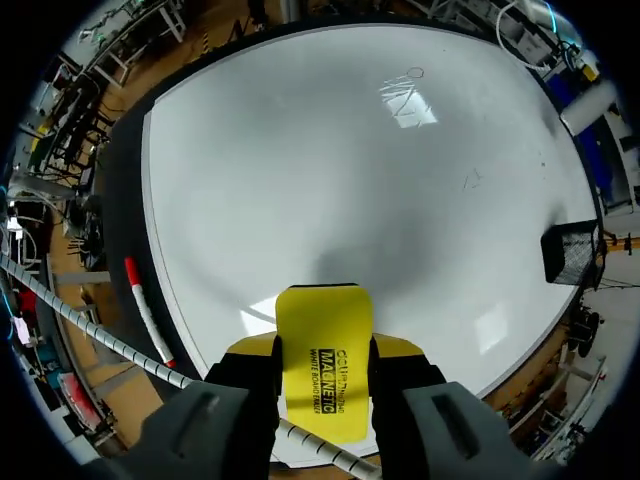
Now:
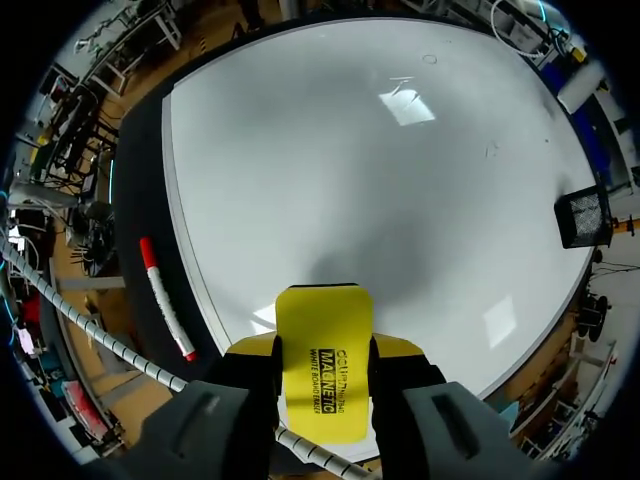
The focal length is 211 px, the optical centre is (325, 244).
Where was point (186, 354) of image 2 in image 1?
[166, 361]
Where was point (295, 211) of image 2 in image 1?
[252, 245]
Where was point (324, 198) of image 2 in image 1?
[279, 233]
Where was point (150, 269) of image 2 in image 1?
[134, 286]
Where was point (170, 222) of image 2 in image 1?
[148, 243]
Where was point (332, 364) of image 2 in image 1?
moved
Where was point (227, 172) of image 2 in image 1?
[194, 200]
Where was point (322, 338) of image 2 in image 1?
moved
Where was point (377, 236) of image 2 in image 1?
[329, 274]
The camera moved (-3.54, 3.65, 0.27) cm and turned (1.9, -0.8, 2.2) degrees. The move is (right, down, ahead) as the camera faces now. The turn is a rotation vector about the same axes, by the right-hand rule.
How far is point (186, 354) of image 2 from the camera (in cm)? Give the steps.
Same point in image 1: (166, 361)
Lens distortion: too large to triangulate
Depth by eye ≈ 16.1 cm
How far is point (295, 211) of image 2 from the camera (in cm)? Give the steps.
Same point in image 1: (252, 245)
Lens distortion: small
Corrected for the turn = (252, 245) rotated by (-1.9, 0.8, -2.2) degrees = (255, 255)
Shift in y = 255 - 211 = 44 px
Pixels from centre = 255 - 244 = 11 px
Depth = (focal length · move down - pixels from centre · move ahead) / shift = (211 · 3.65 - 11 · 0.27) / 44 = (770.15 - 2.97) / 44 = 767.18 / 44 = 17.4 cm
